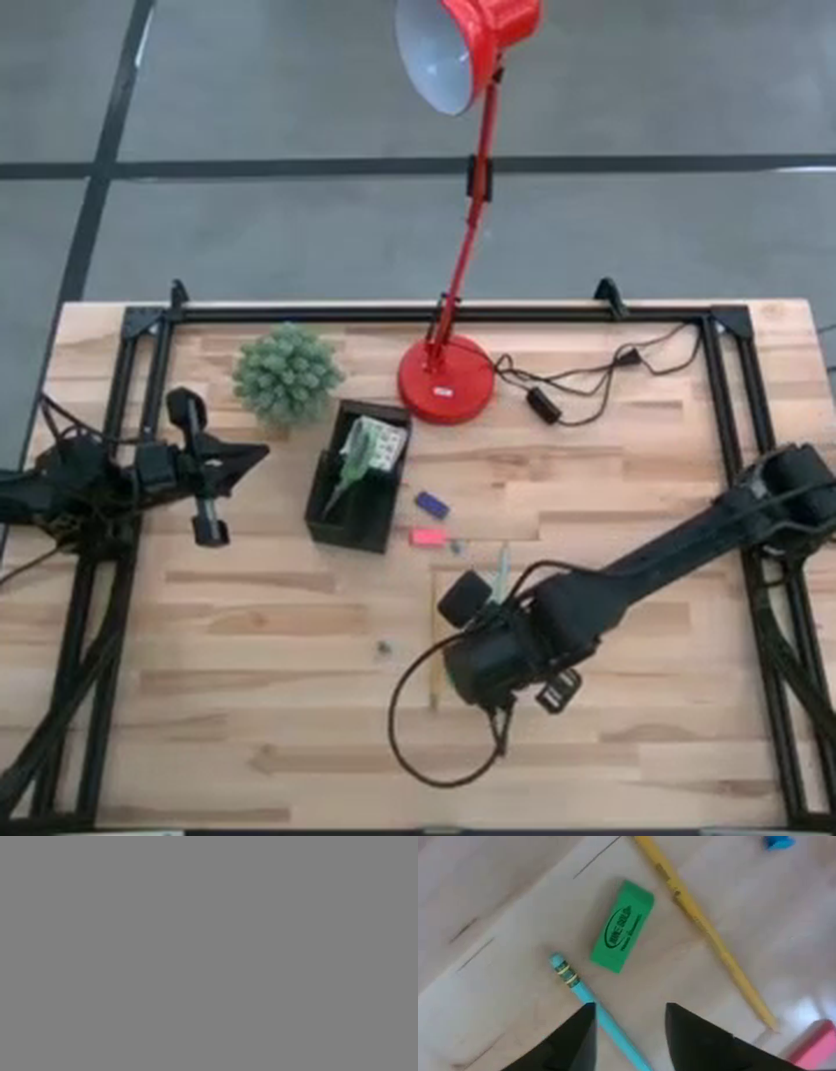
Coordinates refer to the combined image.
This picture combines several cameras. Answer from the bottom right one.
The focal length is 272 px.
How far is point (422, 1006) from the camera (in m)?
0.140
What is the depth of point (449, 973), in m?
0.140
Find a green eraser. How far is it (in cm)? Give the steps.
Position in the image: (621, 938)
Opposite edges: (605, 966), (641, 887)
Apparent size = √((641 - 605)² + (966 - 887)²) = 87 px
Real size ≈ 4.9 cm
Distance from the camera = focal length × real size / apparent size = 272 × 4.9 / 87 = 15.3 cm
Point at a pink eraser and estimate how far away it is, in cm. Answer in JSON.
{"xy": [813, 1044], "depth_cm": 20.4}
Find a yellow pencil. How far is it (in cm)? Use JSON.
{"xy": [700, 919], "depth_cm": 16.4}
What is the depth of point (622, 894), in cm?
14.8
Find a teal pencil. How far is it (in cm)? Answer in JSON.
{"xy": [613, 1031], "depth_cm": 16.5}
